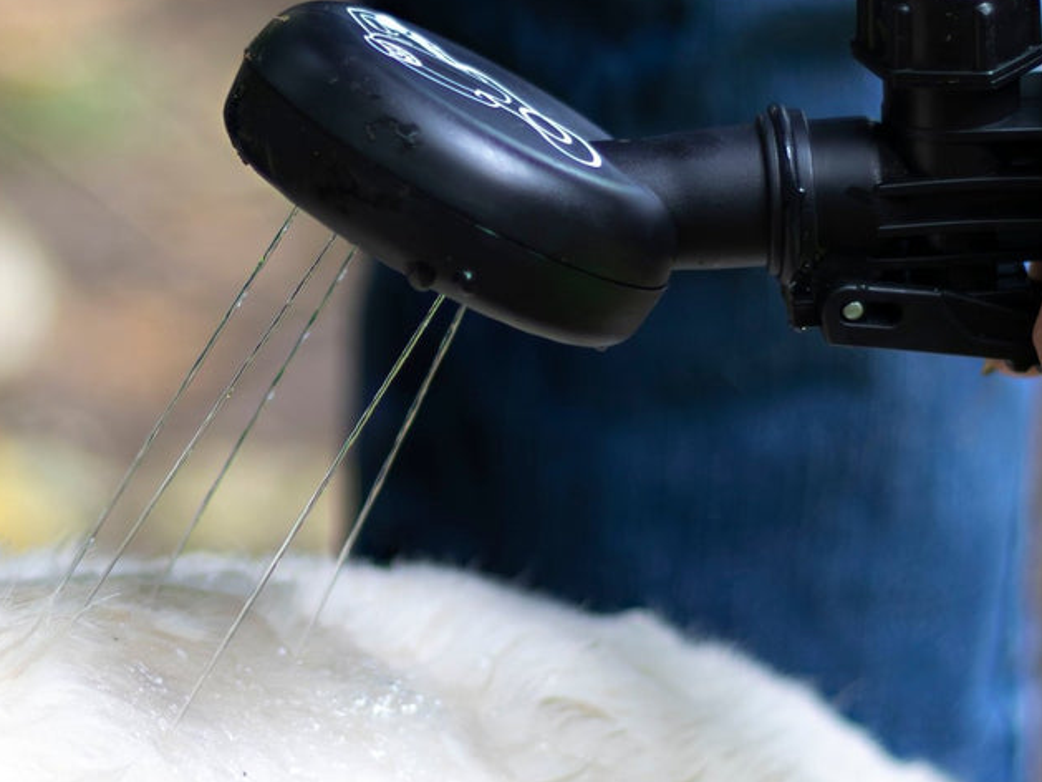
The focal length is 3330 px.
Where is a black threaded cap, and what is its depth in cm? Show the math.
Position in the image: (948, 14)
Edges: (855, 15), (1041, 10)
Size in pixels = √((1041 - 855)² + (15 - 10)²) = 186 px
True size ≈ 3.7 cm
Depth = focal length × true size / size in pixels = 3330 × 3.7 / 186 = 66.2 cm
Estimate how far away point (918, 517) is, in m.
0.864
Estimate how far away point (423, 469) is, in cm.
91.7
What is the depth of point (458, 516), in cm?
91.0
